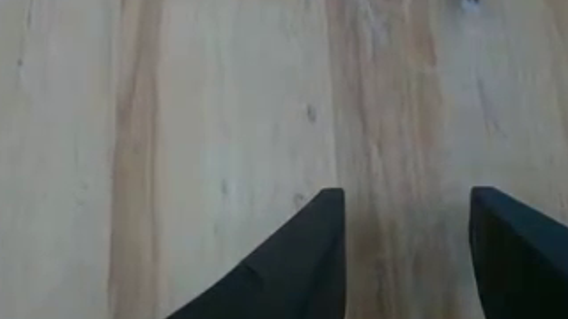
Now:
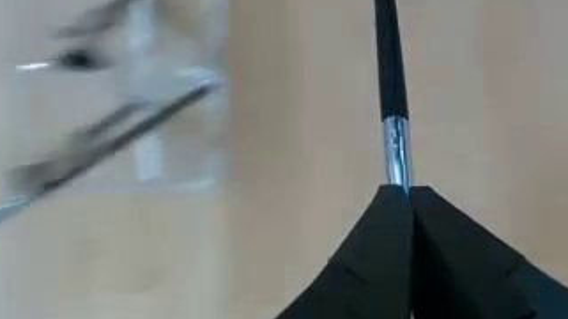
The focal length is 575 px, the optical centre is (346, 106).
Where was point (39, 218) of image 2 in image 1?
out of view
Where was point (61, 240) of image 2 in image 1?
out of view
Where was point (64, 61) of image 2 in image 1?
out of view
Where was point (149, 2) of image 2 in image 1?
out of view
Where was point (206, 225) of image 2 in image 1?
out of view
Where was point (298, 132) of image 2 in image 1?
out of view
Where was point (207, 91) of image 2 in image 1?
out of view
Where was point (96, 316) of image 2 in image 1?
out of view
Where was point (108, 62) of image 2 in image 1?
out of view
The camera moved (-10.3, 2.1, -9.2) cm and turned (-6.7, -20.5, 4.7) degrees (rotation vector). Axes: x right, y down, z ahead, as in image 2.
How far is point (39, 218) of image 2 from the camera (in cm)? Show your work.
Match in image 1: out of view, so can't triangulate
Estimated depth: about 34.6 cm
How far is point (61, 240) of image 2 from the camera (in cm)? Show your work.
Match in image 1: out of view, so can't triangulate
Estimated depth: about 33.5 cm
